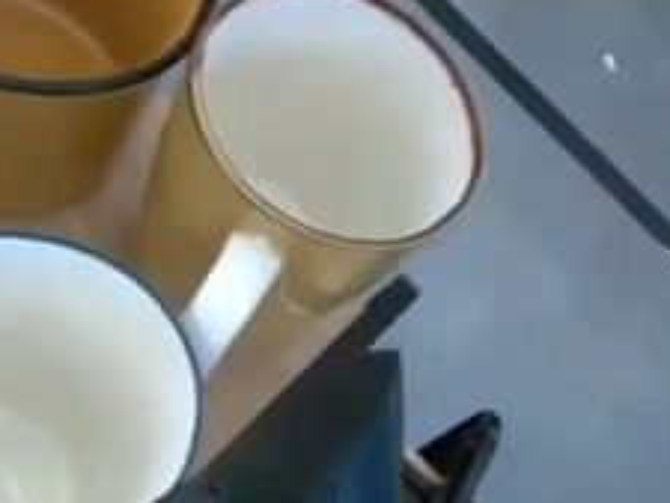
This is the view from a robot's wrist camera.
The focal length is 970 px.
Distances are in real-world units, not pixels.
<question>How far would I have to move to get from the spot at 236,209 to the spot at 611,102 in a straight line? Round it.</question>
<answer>Best guess: 1.90 meters.</answer>
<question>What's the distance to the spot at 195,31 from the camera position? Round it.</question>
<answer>Roughly 0.31 meters.</answer>
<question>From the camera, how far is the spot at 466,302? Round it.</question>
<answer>The spot at 466,302 sits about 1.67 meters away.</answer>
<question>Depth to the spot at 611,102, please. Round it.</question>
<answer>2.04 meters or so.</answer>
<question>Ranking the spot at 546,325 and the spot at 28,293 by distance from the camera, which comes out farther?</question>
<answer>The spot at 546,325 sits farther back.</answer>
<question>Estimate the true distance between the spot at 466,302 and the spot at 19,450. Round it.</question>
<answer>I'd say 1.42 meters.</answer>
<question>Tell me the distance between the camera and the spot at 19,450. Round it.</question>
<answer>Looks like 0.29 meters.</answer>
